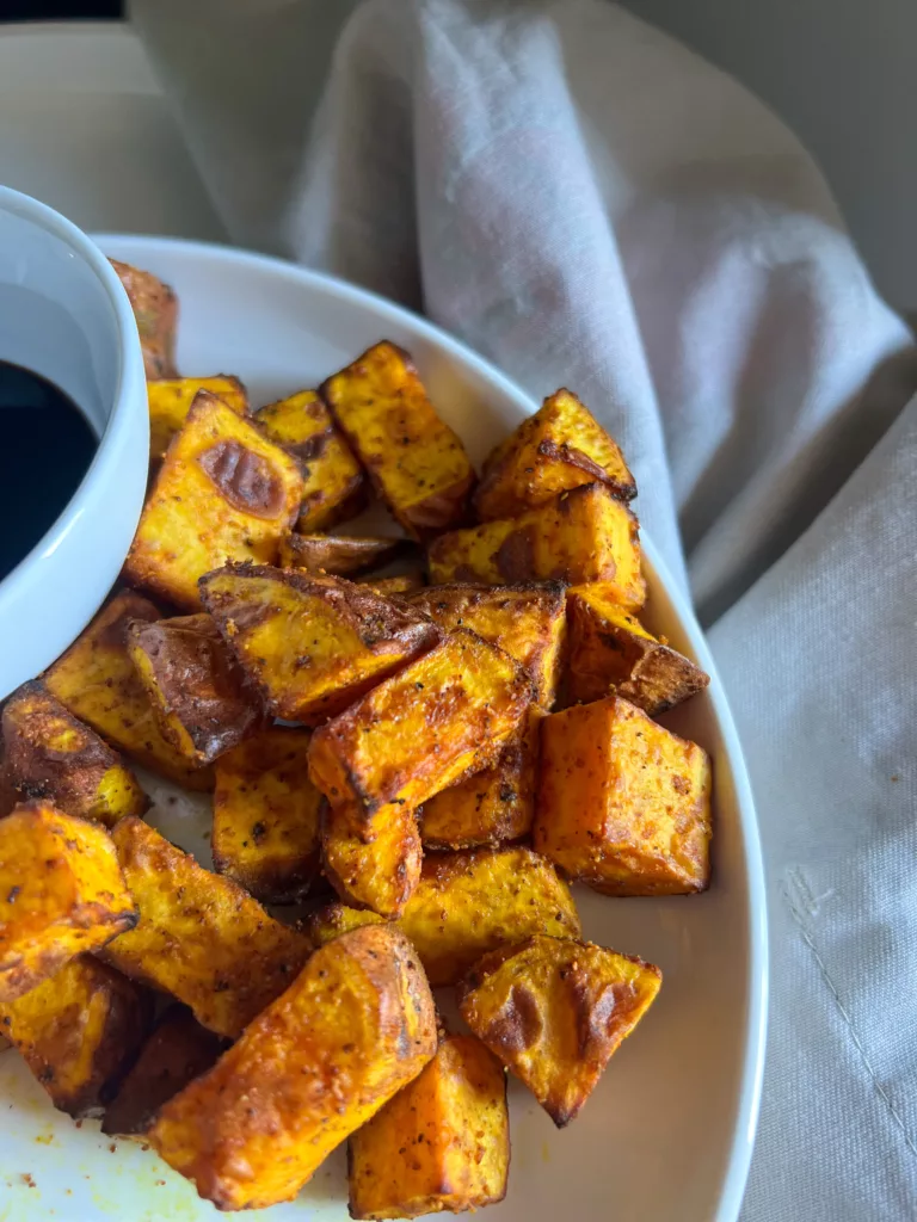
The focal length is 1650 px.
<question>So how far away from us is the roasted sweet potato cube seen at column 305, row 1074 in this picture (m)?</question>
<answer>around 0.223m</answer>
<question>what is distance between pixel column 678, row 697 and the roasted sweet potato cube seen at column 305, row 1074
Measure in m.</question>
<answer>around 0.089m</answer>
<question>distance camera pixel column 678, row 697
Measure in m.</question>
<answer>around 0.271m</answer>
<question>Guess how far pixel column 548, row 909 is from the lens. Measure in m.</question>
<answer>around 0.256m</answer>
